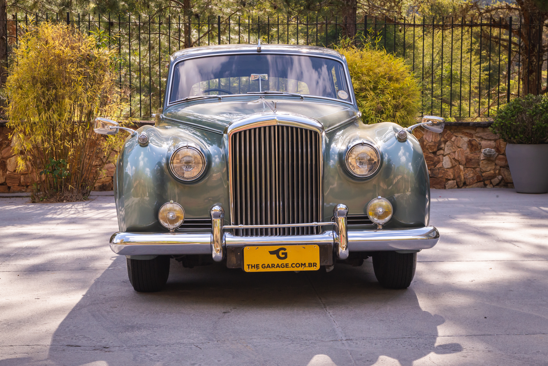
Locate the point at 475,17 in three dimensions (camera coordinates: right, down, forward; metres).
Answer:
(5.23, -4.29, 14.18)

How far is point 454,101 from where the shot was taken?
22969mm

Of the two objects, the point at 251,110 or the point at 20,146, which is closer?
the point at 251,110

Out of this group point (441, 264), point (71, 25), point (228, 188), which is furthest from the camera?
point (71, 25)

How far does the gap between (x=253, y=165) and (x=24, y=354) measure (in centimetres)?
158

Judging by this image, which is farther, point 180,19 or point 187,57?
point 180,19

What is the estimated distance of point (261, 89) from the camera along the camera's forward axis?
4.41 meters

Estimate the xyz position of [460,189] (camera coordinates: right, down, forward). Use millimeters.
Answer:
(3249, 121, 9531)

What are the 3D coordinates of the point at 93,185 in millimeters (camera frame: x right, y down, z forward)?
(-2863, 43, 8688)

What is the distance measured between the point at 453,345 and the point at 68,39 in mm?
6903

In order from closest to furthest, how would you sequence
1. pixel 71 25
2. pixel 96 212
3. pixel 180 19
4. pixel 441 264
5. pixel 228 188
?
pixel 228 188 < pixel 441 264 < pixel 96 212 < pixel 71 25 < pixel 180 19

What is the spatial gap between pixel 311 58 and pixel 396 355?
2747 millimetres

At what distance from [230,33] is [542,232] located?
9.34 m

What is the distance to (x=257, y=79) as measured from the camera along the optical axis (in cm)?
447

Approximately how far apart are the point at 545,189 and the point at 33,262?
25.4 feet

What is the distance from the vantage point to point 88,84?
26.0ft

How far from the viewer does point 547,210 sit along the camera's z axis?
718 centimetres

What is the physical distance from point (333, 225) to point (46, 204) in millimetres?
5974

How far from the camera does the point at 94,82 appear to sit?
808 centimetres

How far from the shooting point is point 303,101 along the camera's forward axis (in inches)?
165

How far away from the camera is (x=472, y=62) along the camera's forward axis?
21.6 m

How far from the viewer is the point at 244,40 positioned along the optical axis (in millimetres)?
12789

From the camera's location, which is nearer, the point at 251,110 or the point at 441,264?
the point at 251,110
